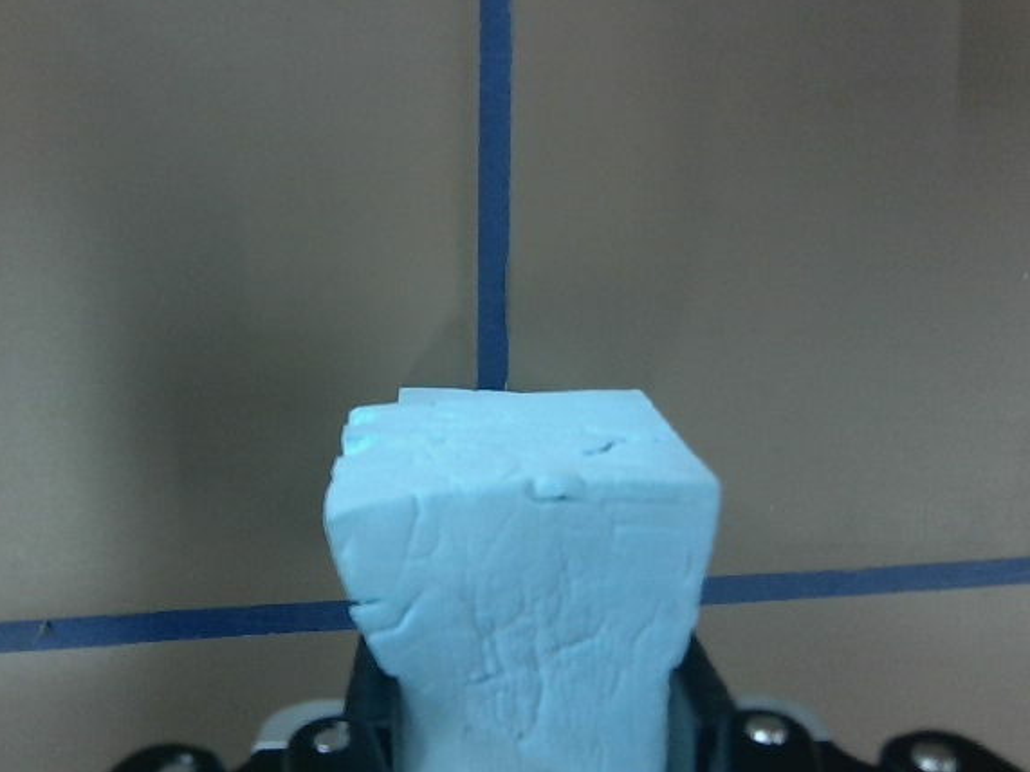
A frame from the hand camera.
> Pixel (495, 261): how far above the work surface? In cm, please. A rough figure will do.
Approx. 0 cm
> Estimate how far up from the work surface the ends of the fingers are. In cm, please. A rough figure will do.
Approx. 11 cm
